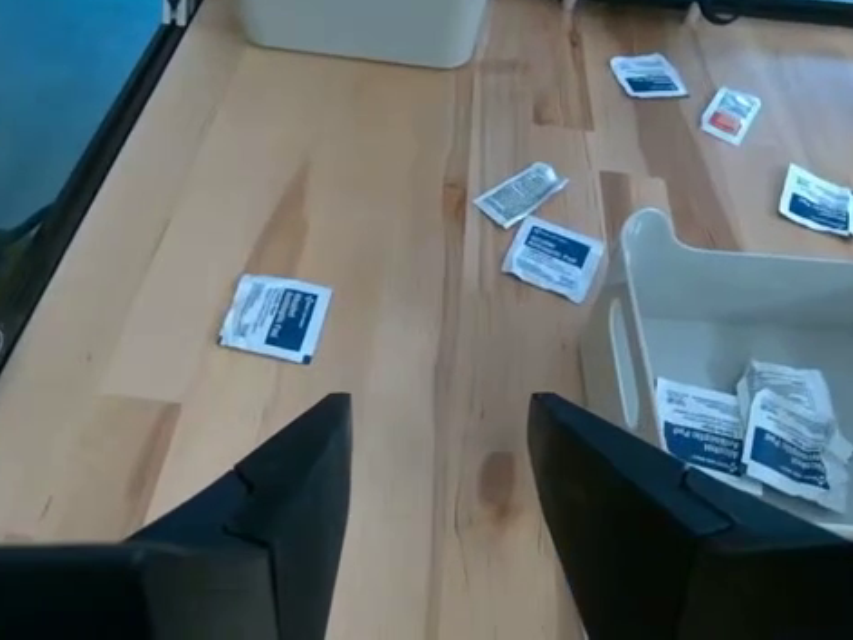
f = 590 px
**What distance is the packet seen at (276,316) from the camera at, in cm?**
Roughly 31.6 centimeters from the viewpoint.

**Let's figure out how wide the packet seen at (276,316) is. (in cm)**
Around 5.0 centimeters across.

